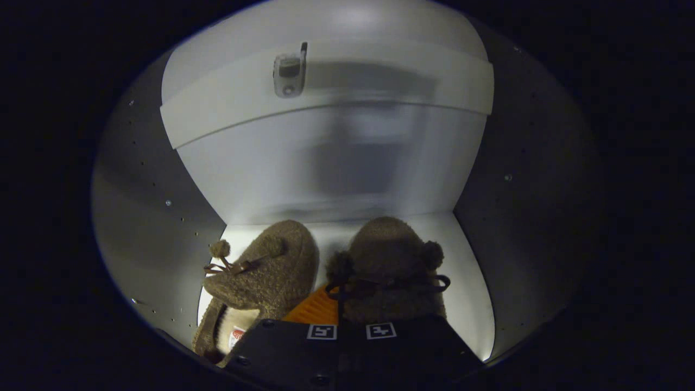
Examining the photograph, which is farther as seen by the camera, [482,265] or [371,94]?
[482,265]

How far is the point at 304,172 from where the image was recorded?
158 millimetres

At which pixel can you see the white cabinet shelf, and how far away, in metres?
(467, 282), 0.137 metres

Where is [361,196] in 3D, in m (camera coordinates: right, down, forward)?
(0.011, -0.007, 0.183)

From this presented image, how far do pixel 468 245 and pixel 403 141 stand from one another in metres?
0.15

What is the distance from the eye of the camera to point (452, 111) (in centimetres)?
10.7

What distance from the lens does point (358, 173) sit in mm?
160

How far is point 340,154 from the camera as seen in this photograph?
144mm

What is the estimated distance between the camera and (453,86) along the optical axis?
0.09m

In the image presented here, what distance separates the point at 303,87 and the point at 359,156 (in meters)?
0.08

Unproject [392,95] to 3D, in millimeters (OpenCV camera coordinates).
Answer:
(29, -87, 103)

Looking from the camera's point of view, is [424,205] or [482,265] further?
[424,205]

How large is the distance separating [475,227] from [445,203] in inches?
2.05

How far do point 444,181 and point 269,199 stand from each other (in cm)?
19.1

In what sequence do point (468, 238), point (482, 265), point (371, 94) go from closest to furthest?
point (371, 94) → point (482, 265) → point (468, 238)

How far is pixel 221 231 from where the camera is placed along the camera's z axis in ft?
0.72

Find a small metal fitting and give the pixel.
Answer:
[289, 73]

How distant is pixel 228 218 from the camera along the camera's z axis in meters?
0.22

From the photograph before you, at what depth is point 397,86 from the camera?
96 millimetres
